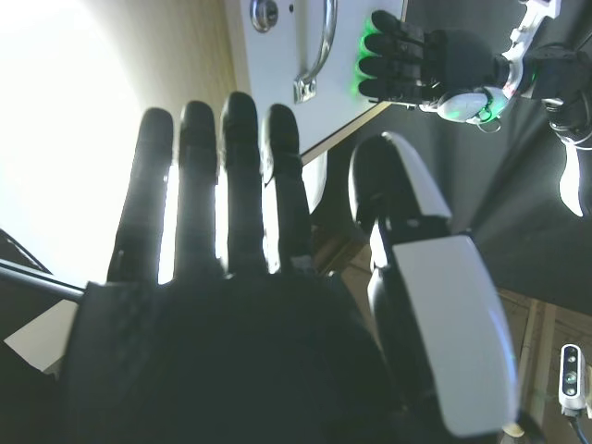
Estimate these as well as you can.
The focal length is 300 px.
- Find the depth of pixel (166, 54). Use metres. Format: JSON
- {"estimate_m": 0.165}
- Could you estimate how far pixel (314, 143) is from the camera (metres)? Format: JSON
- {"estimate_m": 0.283}
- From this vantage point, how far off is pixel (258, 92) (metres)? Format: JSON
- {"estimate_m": 0.195}
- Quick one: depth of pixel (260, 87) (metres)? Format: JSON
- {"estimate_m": 0.195}
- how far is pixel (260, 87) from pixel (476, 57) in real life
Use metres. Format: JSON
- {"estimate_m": 0.221}
